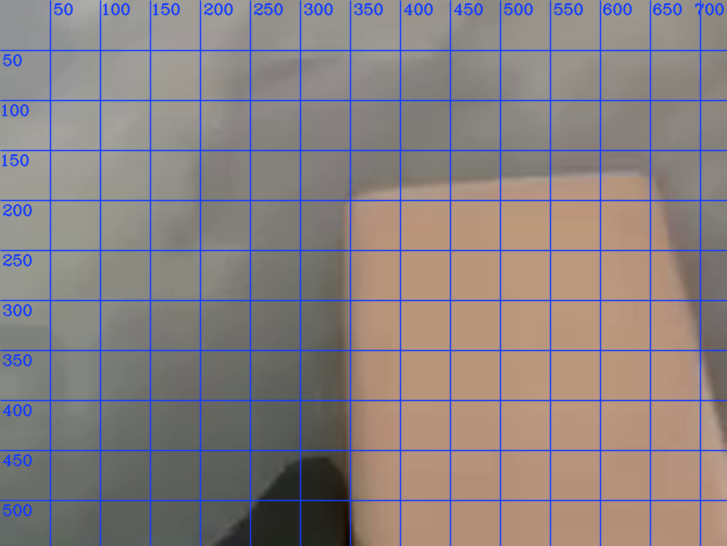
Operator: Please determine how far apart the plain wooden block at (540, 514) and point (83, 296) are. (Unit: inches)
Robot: It's about 1.9 inches.
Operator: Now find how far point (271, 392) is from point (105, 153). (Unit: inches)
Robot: My estimate is 1.1 inches.
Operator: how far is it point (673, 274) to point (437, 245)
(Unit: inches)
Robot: I get 0.8 inches.
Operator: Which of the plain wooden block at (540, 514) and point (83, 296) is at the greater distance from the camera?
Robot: I'd go with point (83, 296).
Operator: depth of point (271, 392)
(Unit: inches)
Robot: About 4.4 inches.
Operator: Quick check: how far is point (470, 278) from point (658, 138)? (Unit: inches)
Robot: Around 1.0 inches, point to point.
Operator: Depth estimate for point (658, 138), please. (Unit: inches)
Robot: Close to 4.4 inches.
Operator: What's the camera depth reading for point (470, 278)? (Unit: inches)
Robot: The camera is 3.9 inches from point (470, 278).
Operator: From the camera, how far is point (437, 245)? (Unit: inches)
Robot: Approximately 4.0 inches.
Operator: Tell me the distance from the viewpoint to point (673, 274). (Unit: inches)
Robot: Roughly 3.9 inches.
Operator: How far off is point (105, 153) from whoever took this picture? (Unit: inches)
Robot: It's roughly 4.4 inches from the lens.
